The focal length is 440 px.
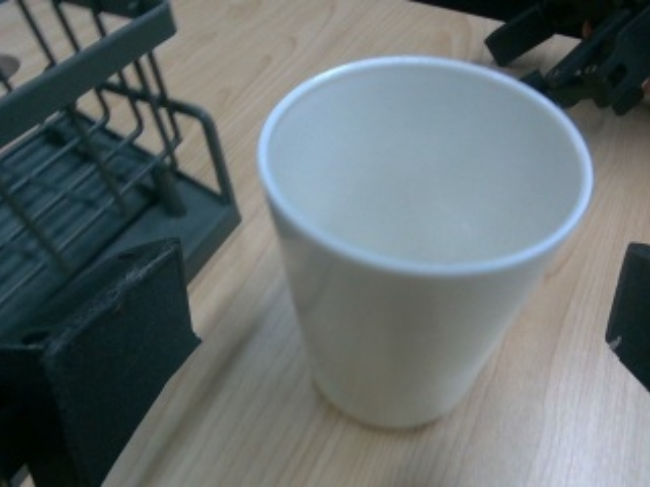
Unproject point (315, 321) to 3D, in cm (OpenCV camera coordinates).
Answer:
(-0.2, 2.0, 11.1)

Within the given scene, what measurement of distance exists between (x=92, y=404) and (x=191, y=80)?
28.1 cm

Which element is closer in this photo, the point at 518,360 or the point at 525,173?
the point at 525,173

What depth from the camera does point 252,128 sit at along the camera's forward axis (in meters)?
0.268

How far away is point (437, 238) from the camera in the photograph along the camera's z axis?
0.142m

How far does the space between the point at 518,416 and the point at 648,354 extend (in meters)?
0.089

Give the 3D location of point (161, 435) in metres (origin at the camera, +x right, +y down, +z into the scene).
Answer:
(-0.058, 0.068, 0.160)

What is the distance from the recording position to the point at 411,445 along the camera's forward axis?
151 millimetres

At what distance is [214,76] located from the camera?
30.8cm

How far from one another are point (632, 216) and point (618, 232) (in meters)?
0.016

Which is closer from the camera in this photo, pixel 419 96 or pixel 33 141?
pixel 419 96

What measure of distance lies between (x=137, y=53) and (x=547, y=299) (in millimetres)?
179

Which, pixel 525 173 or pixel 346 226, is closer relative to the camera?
pixel 525 173

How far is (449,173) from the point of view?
0.129m

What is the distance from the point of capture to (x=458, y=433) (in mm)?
152

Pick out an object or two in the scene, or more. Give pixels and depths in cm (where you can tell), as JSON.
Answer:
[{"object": "white cup", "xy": [421, 234], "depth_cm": 14.4}, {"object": "dark wire basket", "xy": [39, 173]}]

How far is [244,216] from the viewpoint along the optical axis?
224 millimetres

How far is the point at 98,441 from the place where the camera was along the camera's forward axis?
6.6 cm
